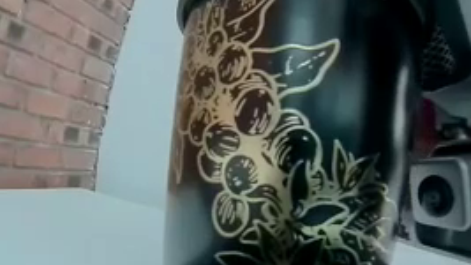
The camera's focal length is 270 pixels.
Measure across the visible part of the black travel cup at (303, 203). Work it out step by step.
Real span ~ 7.8 cm
Opposite edges: (169, 194), (396, 210)
Span in the image = sqrt((396 - 169)**2 + (210 - 194)**2) = 228 px
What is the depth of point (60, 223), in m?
0.332
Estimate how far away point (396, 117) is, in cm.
8.1
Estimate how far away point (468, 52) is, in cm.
7.3
